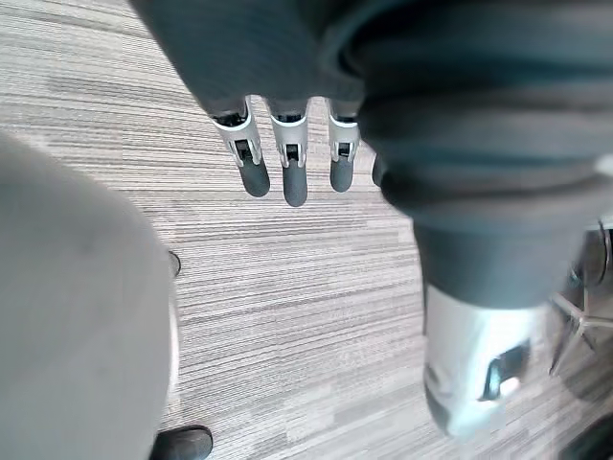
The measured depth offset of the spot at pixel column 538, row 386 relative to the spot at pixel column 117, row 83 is 46.2 centimeters.
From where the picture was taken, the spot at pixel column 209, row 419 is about 50.9 centimeters away.
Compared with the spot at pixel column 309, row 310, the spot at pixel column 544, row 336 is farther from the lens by 36.7 centimeters.
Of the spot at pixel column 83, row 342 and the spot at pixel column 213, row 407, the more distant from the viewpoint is the spot at pixel column 213, row 407.
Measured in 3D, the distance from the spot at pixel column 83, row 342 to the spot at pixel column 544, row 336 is 125.0 centimeters.
